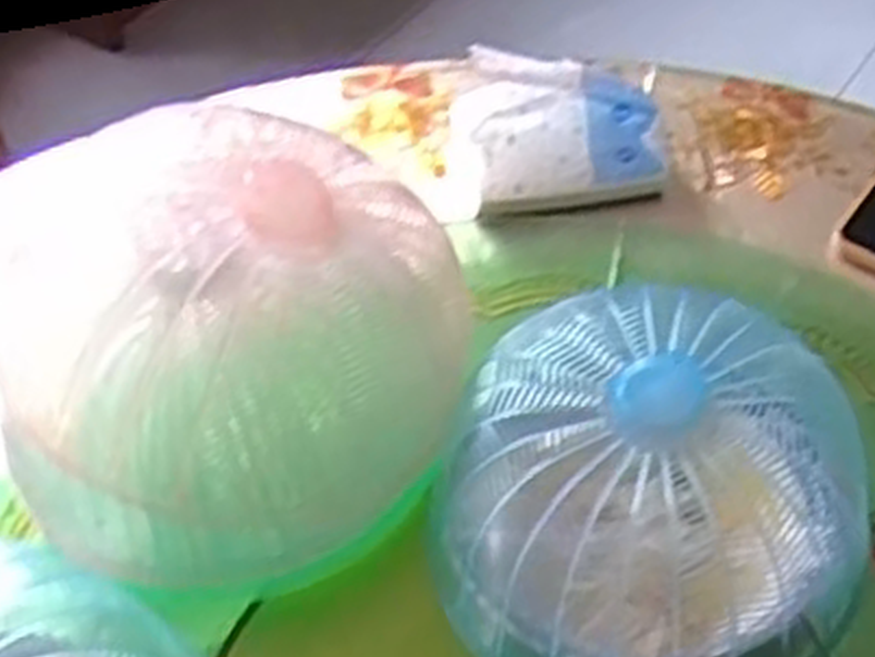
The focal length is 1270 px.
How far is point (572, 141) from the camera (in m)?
0.887
